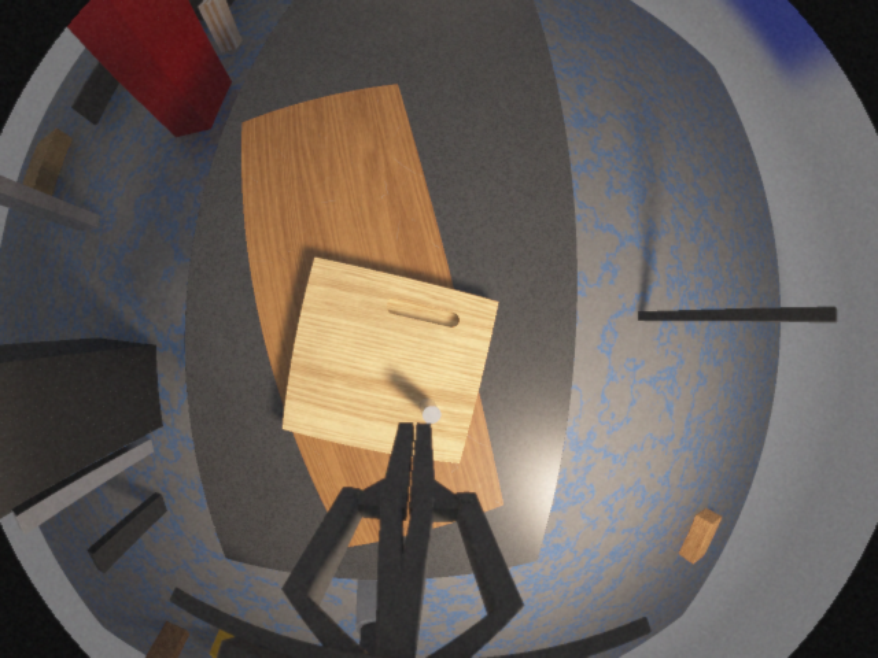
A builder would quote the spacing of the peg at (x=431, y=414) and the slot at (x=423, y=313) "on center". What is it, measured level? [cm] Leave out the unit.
10
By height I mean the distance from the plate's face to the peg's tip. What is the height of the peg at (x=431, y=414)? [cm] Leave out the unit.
3
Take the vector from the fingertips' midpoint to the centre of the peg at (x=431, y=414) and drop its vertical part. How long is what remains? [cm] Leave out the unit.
5
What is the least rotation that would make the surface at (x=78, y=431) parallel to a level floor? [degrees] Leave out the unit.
90
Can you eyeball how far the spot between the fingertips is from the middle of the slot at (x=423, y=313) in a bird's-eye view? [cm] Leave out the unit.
7
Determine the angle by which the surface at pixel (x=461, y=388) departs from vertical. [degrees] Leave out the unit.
90
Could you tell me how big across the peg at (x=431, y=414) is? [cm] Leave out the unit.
2
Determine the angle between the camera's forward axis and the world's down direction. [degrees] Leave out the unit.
10
